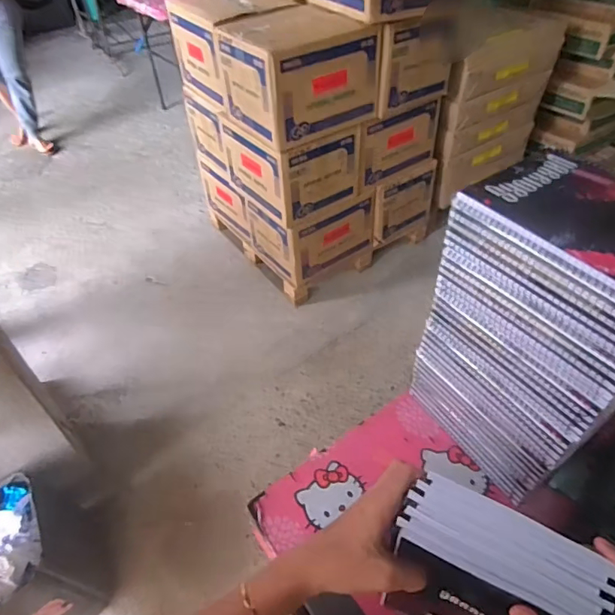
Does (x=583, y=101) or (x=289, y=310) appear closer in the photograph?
(x=289, y=310)

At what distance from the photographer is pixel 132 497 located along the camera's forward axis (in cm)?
150.9

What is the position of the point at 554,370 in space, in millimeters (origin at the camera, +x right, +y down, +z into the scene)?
(230, 58, 450)

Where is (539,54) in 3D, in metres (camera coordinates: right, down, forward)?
(1.039, -1.133, 2.147)

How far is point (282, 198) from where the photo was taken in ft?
5.64

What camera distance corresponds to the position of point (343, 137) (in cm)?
172.8

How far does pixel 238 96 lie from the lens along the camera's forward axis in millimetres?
1643

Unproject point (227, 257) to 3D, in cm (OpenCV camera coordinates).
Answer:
(-36.6, -22.9, 221.0)

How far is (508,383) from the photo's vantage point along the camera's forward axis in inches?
20.18

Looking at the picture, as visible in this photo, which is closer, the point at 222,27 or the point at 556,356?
the point at 556,356

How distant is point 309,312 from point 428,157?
86.5 centimetres

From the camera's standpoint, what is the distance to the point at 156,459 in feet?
5.54

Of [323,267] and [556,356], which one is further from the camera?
[323,267]

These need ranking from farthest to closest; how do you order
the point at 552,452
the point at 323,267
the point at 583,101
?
1. the point at 583,101
2. the point at 323,267
3. the point at 552,452

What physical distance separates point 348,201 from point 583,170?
148.6 centimetres

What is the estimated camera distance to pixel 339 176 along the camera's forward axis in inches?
71.86

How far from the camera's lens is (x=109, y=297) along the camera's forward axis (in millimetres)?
2287

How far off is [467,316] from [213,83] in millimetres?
1701

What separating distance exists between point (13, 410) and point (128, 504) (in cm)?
50.2

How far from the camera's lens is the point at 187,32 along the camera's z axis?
6.135 ft

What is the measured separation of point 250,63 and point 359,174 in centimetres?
59.0

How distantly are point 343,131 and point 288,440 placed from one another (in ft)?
3.61

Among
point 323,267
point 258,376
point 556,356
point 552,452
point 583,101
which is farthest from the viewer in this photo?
point 583,101
